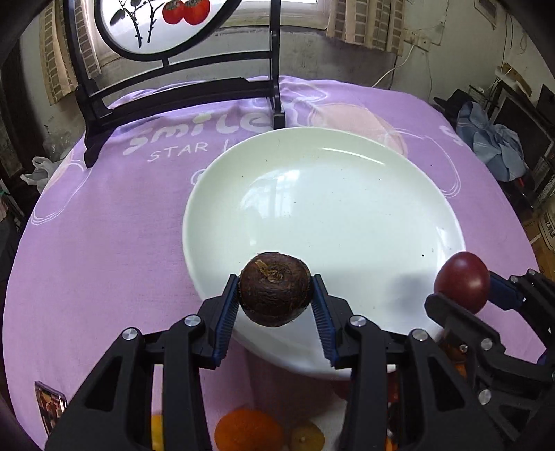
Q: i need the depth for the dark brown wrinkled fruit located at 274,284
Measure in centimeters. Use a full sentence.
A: In camera coordinates, the dark brown wrinkled fruit located at 274,284 has a depth of 10.5 centimeters.
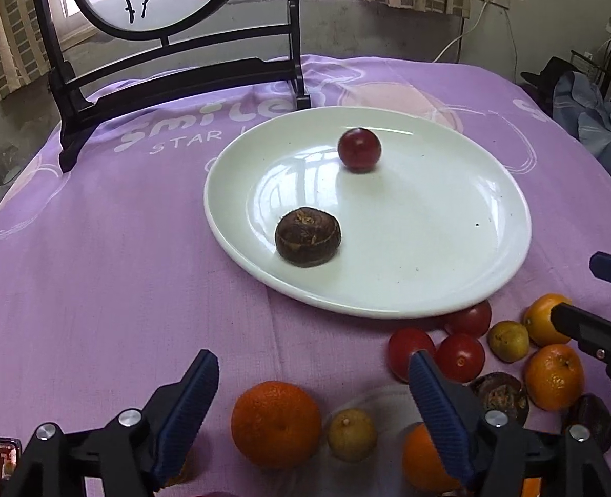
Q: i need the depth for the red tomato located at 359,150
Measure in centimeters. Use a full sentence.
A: In camera coordinates, the red tomato located at 359,150 has a depth of 26.1 centimeters.
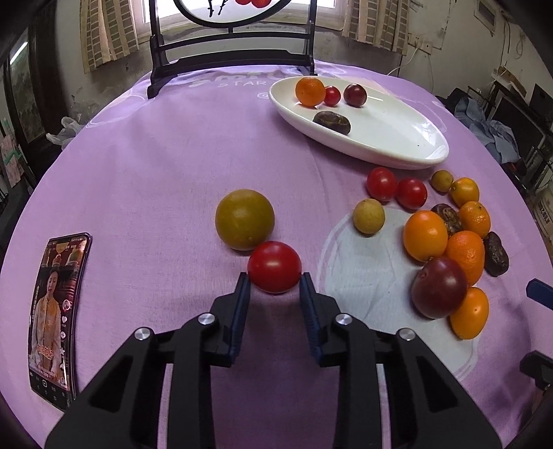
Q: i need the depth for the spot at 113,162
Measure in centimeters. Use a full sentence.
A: In camera coordinates, the spot at 113,162 has a depth of 19.2 centimeters.
